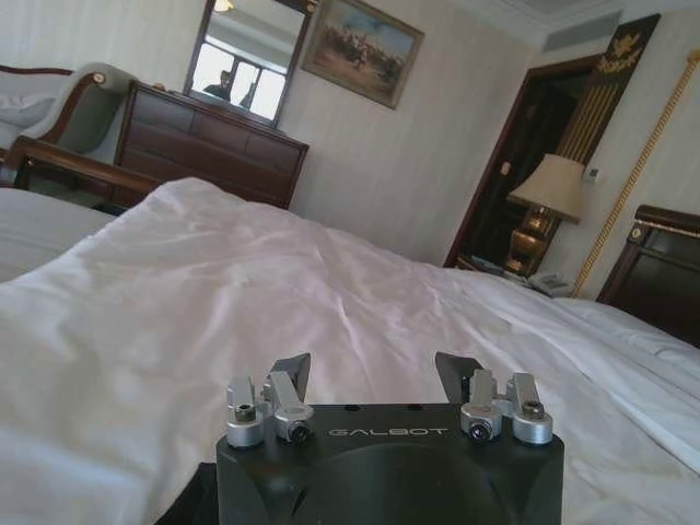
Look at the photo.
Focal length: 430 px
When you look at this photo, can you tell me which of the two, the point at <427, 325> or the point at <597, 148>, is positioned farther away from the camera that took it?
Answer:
The point at <597, 148>.
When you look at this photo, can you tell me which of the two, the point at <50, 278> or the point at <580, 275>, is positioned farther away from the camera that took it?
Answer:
The point at <580, 275>.
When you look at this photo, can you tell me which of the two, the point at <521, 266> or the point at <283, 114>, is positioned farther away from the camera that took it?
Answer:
The point at <283, 114>.
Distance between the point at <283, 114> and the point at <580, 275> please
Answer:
2.36 m.
